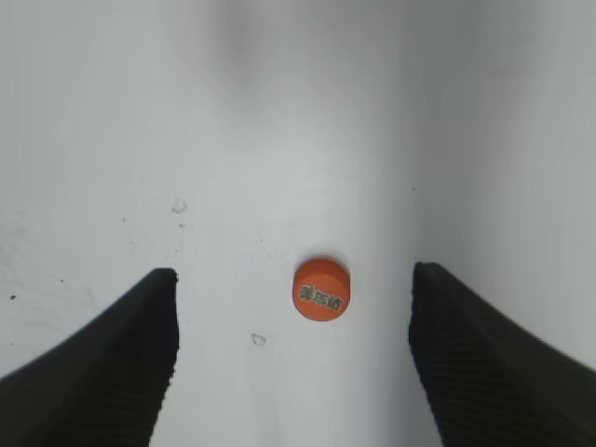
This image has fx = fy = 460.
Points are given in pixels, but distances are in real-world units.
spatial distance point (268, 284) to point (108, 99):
117 mm
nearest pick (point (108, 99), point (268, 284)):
point (108, 99)
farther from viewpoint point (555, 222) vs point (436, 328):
point (555, 222)
